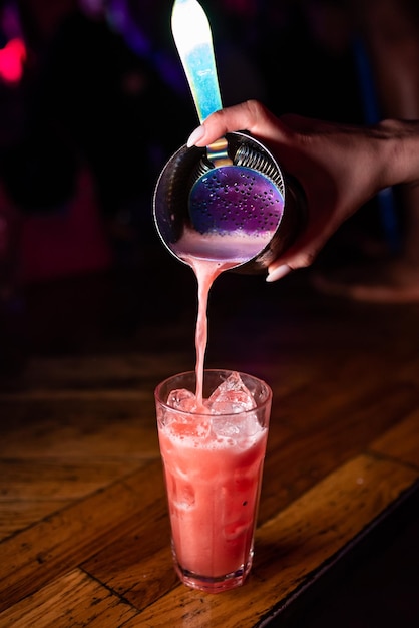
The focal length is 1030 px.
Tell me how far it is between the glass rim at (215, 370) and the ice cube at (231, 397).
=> 3.7 centimeters
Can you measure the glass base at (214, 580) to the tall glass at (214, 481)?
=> 8.1 centimeters
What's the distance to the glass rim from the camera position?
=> 79.2 centimeters
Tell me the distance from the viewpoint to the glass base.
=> 75.4 centimeters
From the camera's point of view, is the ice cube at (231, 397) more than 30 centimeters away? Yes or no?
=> Yes
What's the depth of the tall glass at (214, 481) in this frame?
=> 72.8 centimeters
